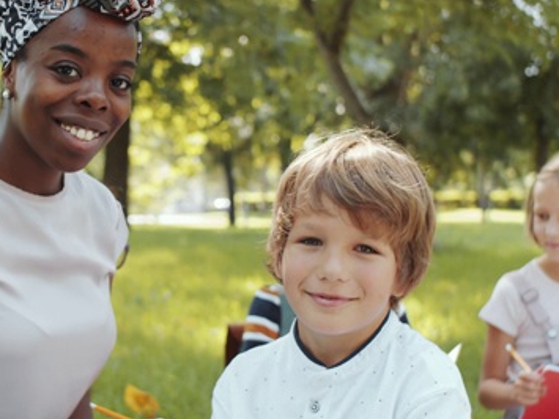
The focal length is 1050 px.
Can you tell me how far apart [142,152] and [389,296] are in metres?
24.2

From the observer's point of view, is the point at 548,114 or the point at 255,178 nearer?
the point at 548,114

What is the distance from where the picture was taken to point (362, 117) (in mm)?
10362

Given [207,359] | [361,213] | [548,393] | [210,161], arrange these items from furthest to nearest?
[210,161], [207,359], [548,393], [361,213]

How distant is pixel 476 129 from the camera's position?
56.2 feet

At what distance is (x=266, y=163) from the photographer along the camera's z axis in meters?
29.8

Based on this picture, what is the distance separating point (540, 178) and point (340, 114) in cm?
1690

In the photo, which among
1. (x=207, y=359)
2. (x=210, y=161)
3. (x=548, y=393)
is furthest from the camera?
(x=210, y=161)

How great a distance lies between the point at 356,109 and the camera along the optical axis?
34.4 feet

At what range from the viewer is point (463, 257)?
37.9 feet

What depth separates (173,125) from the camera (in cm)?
1799

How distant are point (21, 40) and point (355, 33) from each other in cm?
1160

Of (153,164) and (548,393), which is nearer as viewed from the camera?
(548,393)

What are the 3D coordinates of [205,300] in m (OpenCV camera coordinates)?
(-0.53, 0.64, 7.43)

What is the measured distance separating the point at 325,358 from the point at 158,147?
32569 mm

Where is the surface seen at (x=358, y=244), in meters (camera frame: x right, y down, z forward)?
(0.13, 0.06, 1.81)

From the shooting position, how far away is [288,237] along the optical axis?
1879mm

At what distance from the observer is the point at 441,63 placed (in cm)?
1714

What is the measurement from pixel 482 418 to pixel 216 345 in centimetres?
176

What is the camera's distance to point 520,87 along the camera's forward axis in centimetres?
1637

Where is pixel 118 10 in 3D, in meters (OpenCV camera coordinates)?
(-0.30, -0.38, 1.96)

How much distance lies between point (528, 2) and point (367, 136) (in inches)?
306

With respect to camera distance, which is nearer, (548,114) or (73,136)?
(73,136)
